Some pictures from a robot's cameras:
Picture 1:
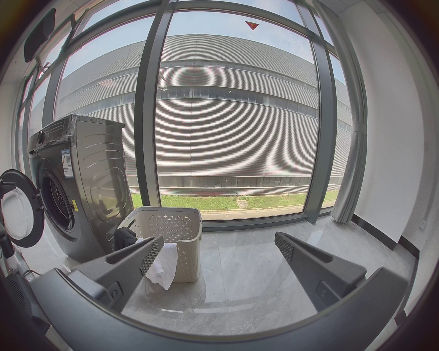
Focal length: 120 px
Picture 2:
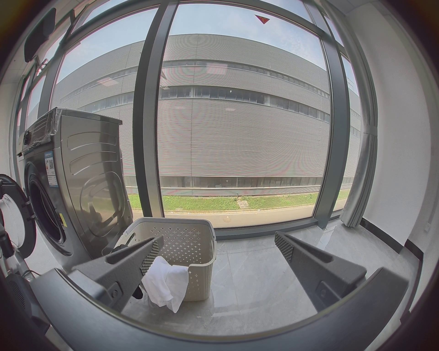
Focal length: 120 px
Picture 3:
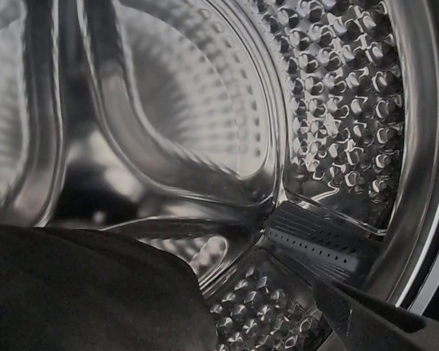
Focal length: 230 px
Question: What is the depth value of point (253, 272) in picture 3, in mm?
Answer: roughly 293 mm

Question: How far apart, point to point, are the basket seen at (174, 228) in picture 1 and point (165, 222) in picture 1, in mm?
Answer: roughly 55 mm

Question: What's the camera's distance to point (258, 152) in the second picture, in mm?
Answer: roughly 726 mm

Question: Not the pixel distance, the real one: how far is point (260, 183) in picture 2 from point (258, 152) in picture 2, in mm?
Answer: roughly 226 mm

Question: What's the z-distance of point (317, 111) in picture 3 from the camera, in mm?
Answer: roughly 237 mm

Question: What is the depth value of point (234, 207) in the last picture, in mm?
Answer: roughly 288 mm

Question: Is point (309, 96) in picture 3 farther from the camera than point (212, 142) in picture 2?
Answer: no

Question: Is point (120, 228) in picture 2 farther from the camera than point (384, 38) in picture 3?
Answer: yes

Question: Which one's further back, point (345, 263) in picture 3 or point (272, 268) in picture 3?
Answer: point (272, 268) in picture 3

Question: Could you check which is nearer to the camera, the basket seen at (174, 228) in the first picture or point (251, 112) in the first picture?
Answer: the basket seen at (174, 228) in the first picture

